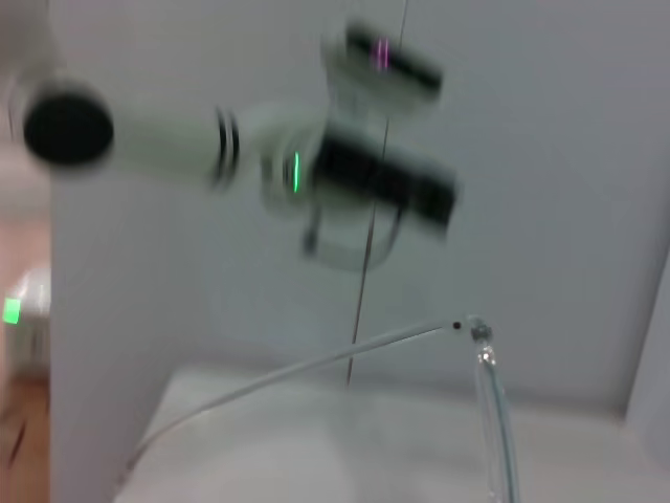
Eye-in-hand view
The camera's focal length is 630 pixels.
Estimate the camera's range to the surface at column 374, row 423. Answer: About 30.0 in from the camera.
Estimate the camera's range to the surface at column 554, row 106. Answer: About 29.5 in from the camera.
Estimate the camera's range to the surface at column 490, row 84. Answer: About 29.2 in from the camera.
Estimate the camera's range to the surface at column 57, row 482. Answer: About 33.9 in from the camera.
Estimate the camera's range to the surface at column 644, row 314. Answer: About 32.4 in from the camera.
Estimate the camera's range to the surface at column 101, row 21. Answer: About 28.1 in from the camera.
